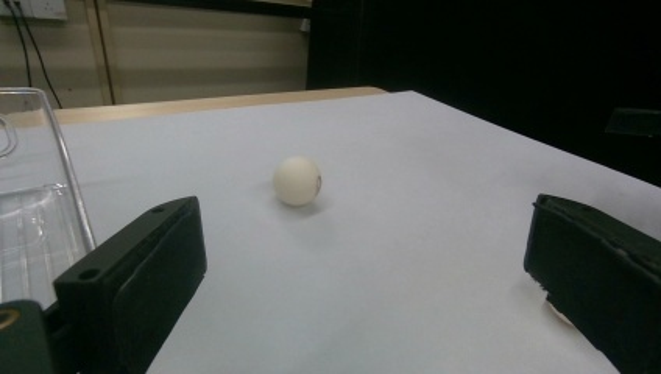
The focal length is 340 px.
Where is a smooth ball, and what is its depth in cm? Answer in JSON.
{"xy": [298, 183], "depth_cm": 26.0}
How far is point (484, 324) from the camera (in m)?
0.21
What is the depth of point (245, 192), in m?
0.29
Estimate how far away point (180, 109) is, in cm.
46.5
